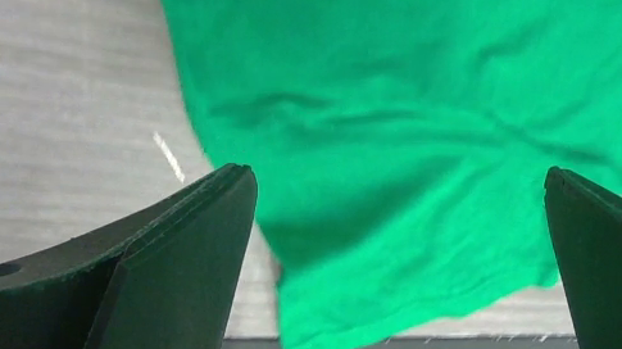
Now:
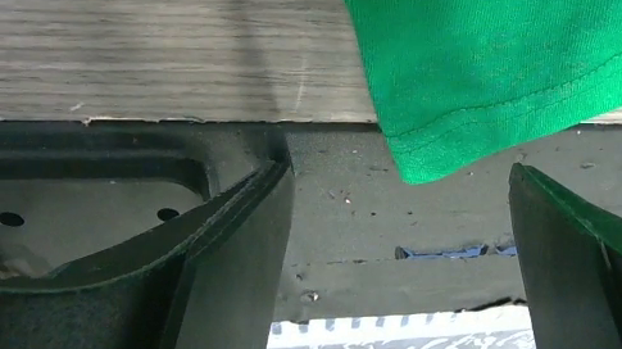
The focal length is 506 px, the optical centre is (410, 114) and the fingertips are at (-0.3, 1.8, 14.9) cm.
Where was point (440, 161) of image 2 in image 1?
out of view
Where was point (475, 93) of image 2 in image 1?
[332, 323]
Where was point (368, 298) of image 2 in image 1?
out of view
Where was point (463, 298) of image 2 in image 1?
out of view
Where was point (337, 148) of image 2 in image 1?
out of view
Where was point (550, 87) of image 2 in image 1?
[370, 321]
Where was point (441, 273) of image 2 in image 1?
out of view
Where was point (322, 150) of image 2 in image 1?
out of view
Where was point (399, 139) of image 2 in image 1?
[290, 347]
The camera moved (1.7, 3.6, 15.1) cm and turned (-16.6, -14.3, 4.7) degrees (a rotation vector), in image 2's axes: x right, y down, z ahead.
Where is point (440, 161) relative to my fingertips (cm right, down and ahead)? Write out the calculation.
In image 1: out of view, so can't triangulate
Depth by eye ≈ 15.2 cm
Right of the camera = (x - centre x) * depth / focal length = (440 - 410) * 15.2 / 506 = 0.9 cm
Down from the camera = (y - centre y) * depth / focal length = (161 - 114) * 15.2 / 506 = 1.4 cm
Offset = (right, down, depth) - fingertips = (0.9, 1.4, 15.2) - (-0.3, 1.8, 14.9) = (1.2, -0.4, 0.3) cm
Between the fingers? yes
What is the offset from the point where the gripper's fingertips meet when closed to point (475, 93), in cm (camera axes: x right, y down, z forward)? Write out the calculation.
In image 1: (332, 323)
Lens distortion: small
With the camera's turn undone = (332, 323) rotated by (16.6, 14.3, -4.7) degrees = (471, 165)
Shift in y = 165 - 93 = 72 px
Pixels from centre = 165 - 114 = 51 px
Depth = (focal length * move down - pixels from centre * move ahead) / shift = (506 * 3.6 - 51 * 15.1) / 72 = (1821.6 - 770.1) / 72 = 1051.5 / 72 = 14.6 cm
Right of the camera = (x - centre x) * depth / focal length = (475 - 410) * 14.6 / 506 = 1.9 cm
Down from the camera = (y - centre y) * depth / focal length = (93 - 114) * 14.6 / 506 = -0.6 cm
Offset = (right, down, depth) - fingertips = (1.9, -0.6, 14.6) - (-0.3, 1.8, 14.9) = (2.2, -2.4, -0.3) cm
Between the fingers? no
